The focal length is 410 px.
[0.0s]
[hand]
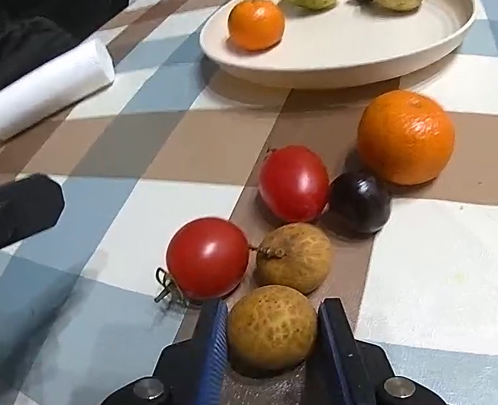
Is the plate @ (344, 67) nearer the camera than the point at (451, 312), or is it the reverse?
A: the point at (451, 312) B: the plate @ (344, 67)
A
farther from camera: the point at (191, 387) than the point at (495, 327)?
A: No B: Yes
A
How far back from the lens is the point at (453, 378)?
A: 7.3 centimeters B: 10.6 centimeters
B
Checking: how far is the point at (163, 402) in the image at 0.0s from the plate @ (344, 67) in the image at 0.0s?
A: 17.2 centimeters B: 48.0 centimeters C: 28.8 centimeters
A
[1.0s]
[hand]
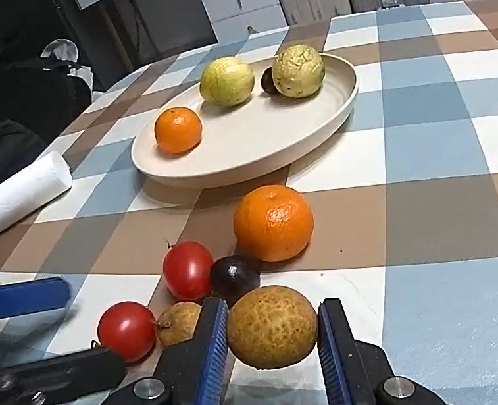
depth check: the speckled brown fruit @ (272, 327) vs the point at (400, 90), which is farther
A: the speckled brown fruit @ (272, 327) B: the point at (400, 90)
B
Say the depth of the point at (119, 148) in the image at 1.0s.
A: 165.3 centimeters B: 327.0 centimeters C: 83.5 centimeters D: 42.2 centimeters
D
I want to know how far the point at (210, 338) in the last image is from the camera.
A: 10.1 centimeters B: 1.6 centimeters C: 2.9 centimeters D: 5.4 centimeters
A
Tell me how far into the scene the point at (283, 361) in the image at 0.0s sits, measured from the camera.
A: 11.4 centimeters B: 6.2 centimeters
A
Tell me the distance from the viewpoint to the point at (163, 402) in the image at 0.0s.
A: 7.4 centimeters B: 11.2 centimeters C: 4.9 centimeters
A
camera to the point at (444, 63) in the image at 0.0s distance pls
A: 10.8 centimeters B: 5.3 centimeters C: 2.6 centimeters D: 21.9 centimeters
D
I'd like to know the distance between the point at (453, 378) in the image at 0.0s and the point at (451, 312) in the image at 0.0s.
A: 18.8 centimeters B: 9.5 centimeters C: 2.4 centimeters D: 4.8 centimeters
C
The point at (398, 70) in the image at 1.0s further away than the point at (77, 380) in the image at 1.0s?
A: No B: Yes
B
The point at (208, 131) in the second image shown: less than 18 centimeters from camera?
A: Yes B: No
B
